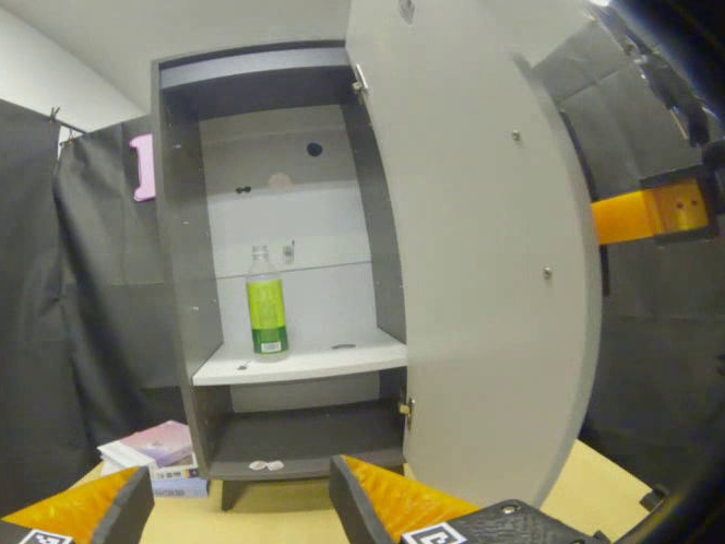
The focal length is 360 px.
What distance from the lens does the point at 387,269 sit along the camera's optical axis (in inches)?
28.38

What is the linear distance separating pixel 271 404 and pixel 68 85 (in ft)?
8.265

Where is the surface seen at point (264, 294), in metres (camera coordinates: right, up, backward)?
(-0.166, -0.044, -0.578)

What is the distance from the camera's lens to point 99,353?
90.1 centimetres

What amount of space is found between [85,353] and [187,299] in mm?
777

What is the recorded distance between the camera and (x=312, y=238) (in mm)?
813

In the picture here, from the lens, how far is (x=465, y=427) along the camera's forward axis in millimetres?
366

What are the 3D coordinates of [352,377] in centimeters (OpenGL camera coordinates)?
(-1.3, -28.9, -82.4)

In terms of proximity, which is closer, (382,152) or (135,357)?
(382,152)

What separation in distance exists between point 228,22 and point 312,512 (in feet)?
9.523

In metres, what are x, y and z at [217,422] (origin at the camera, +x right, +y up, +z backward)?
(-0.267, -0.346, -0.594)

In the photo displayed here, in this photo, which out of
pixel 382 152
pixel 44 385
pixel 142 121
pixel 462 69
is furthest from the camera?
pixel 142 121

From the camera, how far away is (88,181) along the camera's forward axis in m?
0.994

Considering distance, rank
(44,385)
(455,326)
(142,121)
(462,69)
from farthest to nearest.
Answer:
(142,121) → (44,385) → (455,326) → (462,69)

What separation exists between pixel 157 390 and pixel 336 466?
3.639 feet

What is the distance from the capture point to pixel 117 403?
2.965 feet

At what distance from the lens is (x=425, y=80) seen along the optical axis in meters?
0.357

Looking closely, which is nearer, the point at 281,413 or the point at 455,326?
the point at 455,326

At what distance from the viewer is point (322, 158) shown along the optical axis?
837mm

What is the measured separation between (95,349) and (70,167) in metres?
0.861

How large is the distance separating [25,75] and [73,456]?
2319 millimetres

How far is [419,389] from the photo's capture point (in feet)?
1.664

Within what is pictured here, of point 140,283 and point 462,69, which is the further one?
point 140,283
